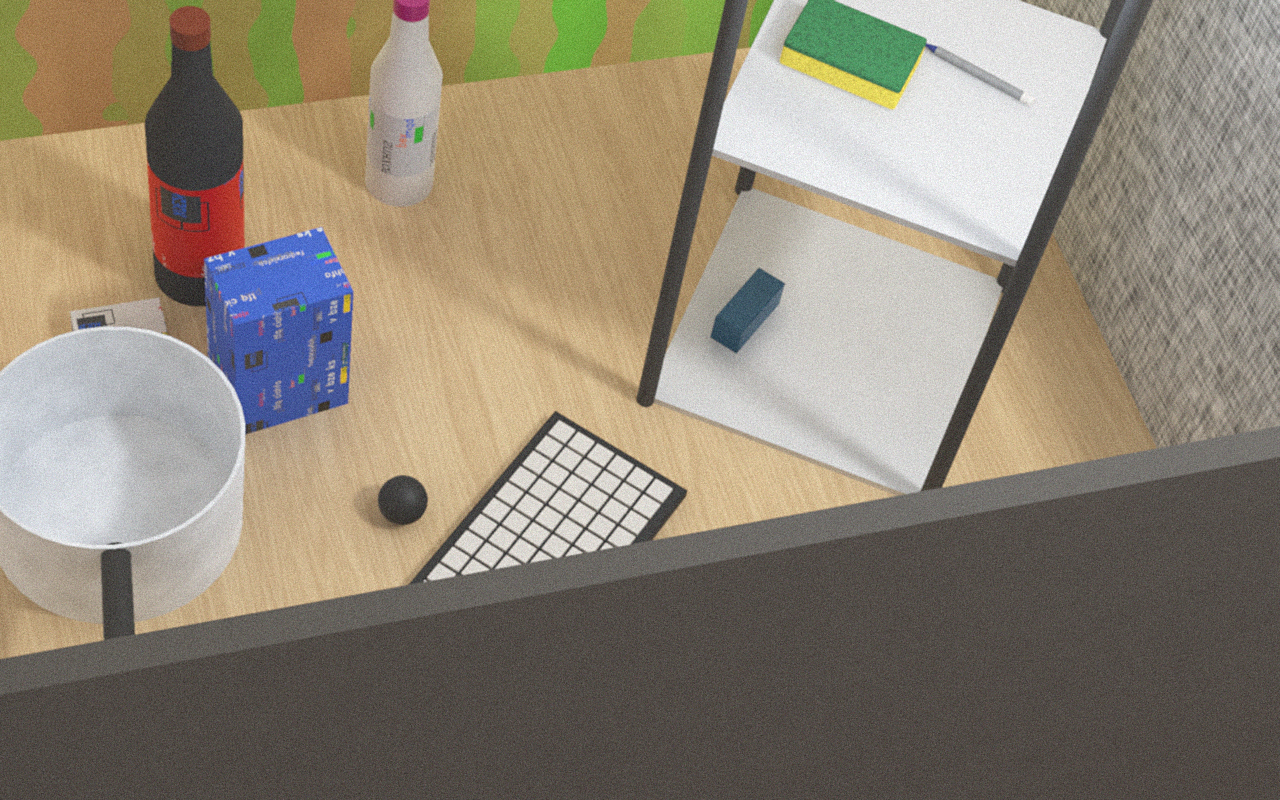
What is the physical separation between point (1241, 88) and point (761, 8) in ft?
2.67

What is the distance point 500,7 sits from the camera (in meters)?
2.37

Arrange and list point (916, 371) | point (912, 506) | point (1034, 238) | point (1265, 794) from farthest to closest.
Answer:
point (916, 371)
point (1265, 794)
point (1034, 238)
point (912, 506)

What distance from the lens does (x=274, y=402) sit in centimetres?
185.5

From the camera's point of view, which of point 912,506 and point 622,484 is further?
point 622,484

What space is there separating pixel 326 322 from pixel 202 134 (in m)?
0.17

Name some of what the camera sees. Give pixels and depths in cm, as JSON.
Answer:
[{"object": "pen", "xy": [981, 74], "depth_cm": 175.4}, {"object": "block", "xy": [747, 310], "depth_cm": 196.6}]

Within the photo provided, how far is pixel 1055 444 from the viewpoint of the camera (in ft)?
6.48

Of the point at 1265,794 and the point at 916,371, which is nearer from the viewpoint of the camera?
the point at 1265,794

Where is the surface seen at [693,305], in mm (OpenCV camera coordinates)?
(46, -82, 2002)

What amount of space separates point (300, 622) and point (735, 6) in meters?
0.58

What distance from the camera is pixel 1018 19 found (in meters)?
1.80

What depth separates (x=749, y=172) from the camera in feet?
6.77

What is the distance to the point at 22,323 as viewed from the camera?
6.261ft

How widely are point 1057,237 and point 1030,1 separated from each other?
214mm

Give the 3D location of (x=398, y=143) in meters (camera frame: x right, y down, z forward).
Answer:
(-0.205, -0.218, 1.964)

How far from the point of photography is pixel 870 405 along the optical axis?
1.97 meters

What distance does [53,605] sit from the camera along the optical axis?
1749 mm
